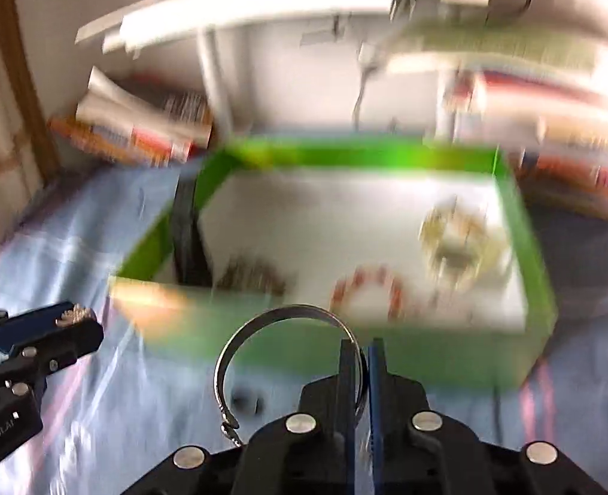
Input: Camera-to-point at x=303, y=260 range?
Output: 32.1cm
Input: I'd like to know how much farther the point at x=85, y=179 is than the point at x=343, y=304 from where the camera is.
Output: 29.0cm
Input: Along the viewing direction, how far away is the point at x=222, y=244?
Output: 35.7cm
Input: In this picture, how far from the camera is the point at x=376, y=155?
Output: 33.1cm
